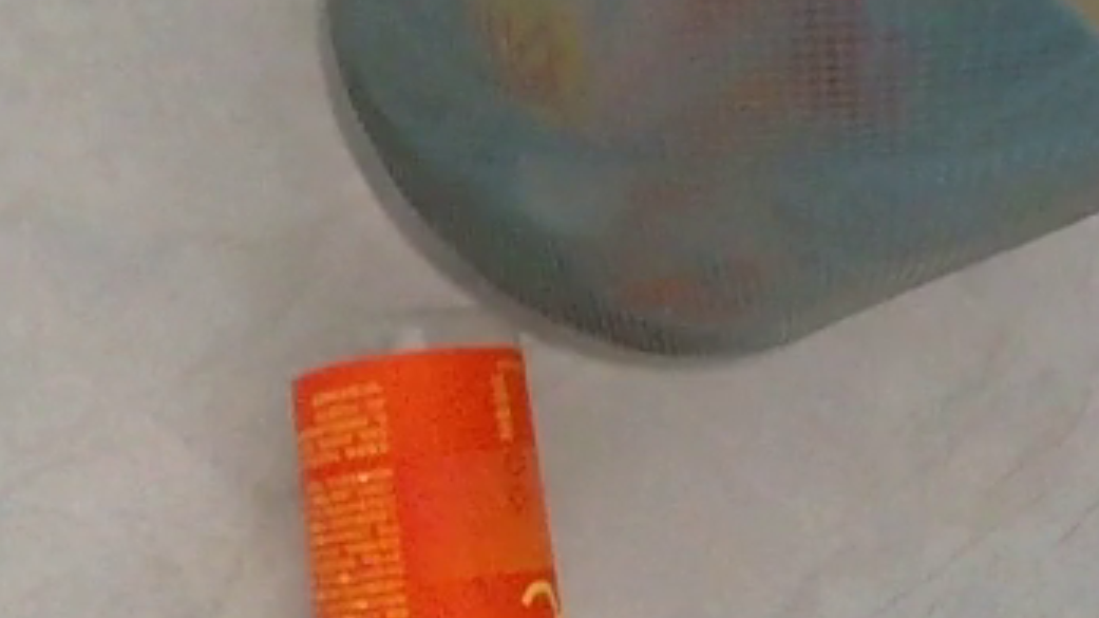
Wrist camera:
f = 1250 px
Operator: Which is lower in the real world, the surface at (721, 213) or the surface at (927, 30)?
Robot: surface at (721, 213)
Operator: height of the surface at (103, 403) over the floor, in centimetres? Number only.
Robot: 0.0
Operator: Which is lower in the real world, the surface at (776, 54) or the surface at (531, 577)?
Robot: surface at (531, 577)
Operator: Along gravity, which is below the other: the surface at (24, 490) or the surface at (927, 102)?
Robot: surface at (24, 490)
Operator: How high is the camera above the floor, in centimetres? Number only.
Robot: 32.9
